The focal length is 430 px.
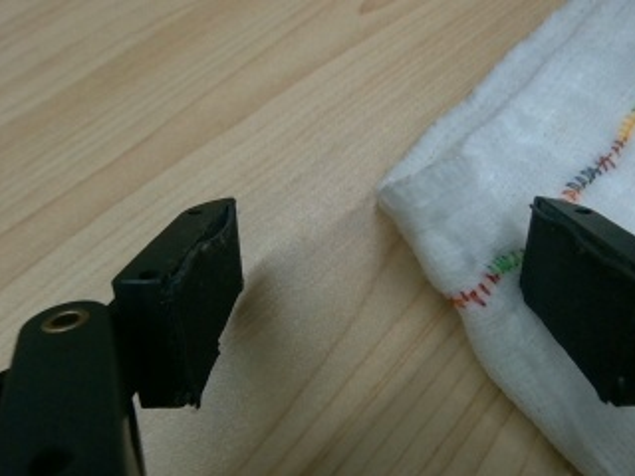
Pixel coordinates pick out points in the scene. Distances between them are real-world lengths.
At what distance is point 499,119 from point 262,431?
93mm

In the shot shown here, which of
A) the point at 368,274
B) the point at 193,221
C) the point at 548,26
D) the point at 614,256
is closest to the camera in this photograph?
the point at 614,256

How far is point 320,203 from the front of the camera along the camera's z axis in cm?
11.8

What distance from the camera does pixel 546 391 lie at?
0.263ft

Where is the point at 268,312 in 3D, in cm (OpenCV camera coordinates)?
(-1.2, 1.8, 10.8)

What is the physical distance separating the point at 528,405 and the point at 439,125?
0.078m

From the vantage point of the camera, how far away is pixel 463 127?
0.110m

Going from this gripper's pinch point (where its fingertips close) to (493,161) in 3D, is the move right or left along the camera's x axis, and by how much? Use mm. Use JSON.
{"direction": "right", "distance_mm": 22}

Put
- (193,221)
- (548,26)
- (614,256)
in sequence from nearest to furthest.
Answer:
(614,256) < (193,221) < (548,26)

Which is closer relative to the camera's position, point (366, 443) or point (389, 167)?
point (366, 443)

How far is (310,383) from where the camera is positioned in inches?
3.94

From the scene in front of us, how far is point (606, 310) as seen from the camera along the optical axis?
0.065 m

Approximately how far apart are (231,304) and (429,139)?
70mm

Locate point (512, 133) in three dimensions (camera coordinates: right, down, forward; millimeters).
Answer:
(48, -26, 102)

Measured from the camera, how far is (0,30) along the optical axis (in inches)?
5.98

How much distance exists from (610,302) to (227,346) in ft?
0.264

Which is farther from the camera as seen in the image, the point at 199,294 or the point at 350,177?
the point at 350,177

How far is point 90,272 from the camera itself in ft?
0.378

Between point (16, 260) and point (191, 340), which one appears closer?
point (191, 340)

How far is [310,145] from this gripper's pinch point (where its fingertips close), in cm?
3.9

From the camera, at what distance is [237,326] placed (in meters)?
0.107

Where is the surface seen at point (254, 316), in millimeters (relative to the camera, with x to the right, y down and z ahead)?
(-15, 19, 107)

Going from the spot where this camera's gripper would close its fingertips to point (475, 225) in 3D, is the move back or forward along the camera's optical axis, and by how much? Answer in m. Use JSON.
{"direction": "back", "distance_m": 0.019}

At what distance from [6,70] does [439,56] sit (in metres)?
0.138

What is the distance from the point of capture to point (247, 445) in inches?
3.79

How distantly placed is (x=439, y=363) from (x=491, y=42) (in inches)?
4.14

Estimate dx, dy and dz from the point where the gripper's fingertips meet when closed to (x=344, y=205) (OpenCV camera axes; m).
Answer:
(-0.012, -0.011, 0.007)
